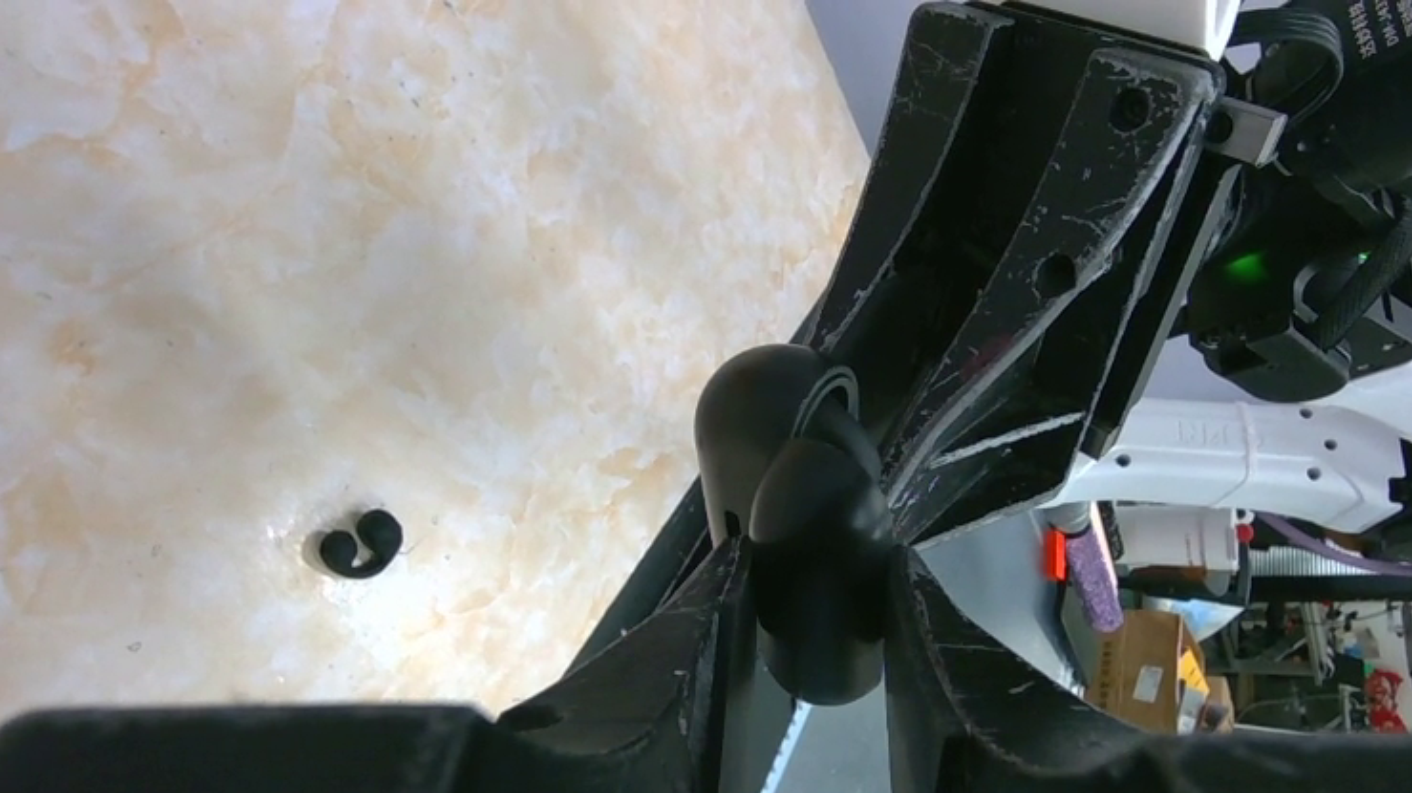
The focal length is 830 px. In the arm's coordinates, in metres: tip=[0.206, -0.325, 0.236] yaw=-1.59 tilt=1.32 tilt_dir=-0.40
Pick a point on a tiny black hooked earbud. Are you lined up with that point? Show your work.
Tiny black hooked earbud: pixel (377, 526)
Where the gripper would land if it went straight down: (270, 611)
Offset right in the picture ≈ 0.027 m
Offset up in the picture ≈ 0.032 m
Picture right, in the arm's axes = (cos(yaw), sin(yaw)) = (cos(-1.59), sin(-1.59)) = (-0.019, -1.000)
Picture up, in the arm's axes = (-sin(yaw), cos(yaw)) = (1.000, -0.019)
Move = offset right * picture right + offset up * picture up = 0.027 * (-0.019, -1.000) + 0.032 * (1.000, -0.019) = (0.031, -0.028) m
Target = tip + move = (0.206, -0.325) + (0.031, -0.028) = (0.237, -0.353) m
Length of the move = sqrt(0.031^2 + (-0.028)^2) = 0.042 m
Lined up (within 0.02 m)? 0.042 >= 0.02, so no
